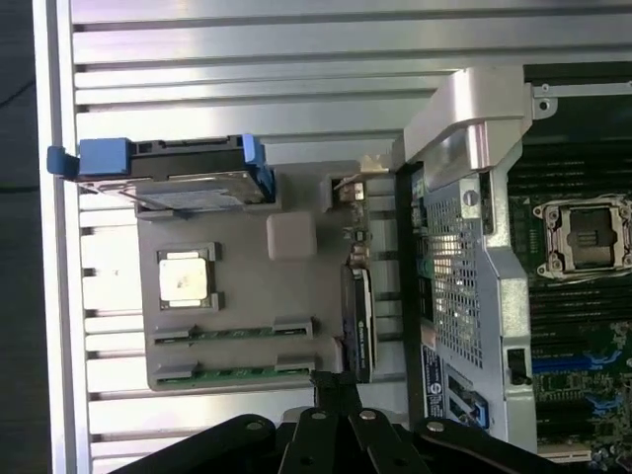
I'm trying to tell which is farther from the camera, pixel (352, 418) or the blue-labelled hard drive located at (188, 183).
blue-labelled hard drive located at (188, 183)
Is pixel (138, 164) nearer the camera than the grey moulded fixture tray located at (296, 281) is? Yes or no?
yes
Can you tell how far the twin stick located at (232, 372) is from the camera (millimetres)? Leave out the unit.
359
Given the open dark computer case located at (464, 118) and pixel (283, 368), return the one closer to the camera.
open dark computer case located at (464, 118)
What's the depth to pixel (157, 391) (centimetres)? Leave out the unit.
37.1
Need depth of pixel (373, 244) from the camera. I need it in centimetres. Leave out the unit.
38.1
